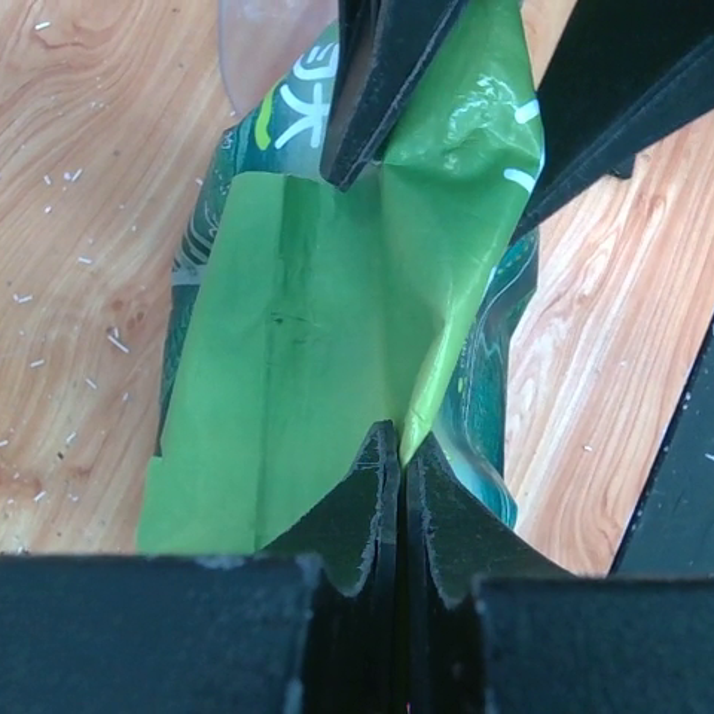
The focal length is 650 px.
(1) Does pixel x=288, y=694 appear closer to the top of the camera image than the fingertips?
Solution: No.
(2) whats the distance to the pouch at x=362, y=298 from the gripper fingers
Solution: 1.3 in from the fingertips.
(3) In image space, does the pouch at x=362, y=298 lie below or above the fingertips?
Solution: The pouch at x=362, y=298 appears above the fingertips in the image.
